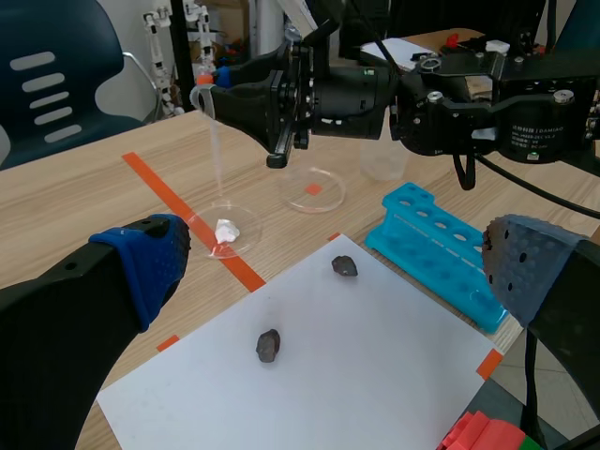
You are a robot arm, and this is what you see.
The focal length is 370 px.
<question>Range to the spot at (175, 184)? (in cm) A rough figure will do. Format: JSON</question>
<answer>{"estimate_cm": 50}</answer>
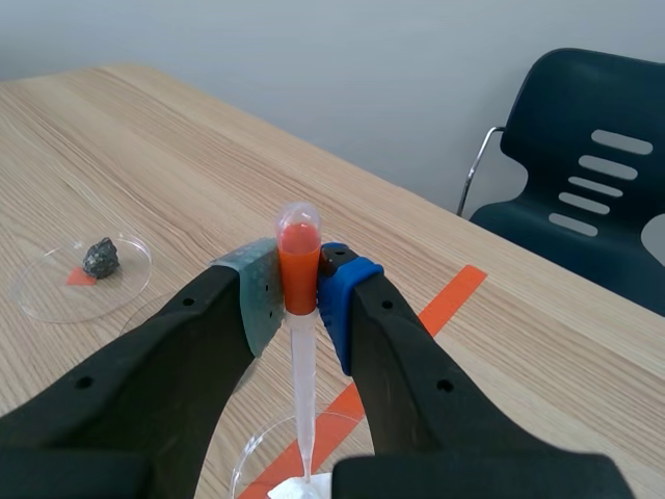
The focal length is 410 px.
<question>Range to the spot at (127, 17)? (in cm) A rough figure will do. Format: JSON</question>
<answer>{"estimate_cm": 82}</answer>
